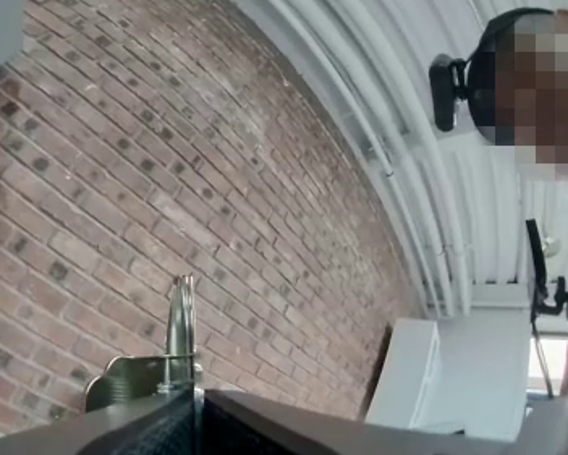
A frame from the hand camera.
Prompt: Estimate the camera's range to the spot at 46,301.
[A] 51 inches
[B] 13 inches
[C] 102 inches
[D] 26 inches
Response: [B]

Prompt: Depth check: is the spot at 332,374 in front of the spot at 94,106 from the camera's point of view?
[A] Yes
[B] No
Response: [B]

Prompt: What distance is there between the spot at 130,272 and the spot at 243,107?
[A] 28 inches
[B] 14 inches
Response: [A]

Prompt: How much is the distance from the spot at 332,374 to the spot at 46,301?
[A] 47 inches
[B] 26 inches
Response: [A]

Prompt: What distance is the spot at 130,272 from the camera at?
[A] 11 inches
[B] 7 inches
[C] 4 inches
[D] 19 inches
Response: [D]

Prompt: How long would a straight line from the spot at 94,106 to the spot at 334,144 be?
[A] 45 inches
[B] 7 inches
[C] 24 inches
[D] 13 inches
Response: [A]

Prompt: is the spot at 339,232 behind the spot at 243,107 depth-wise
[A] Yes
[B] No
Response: [A]

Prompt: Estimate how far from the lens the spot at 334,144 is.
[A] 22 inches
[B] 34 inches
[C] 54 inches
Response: [C]

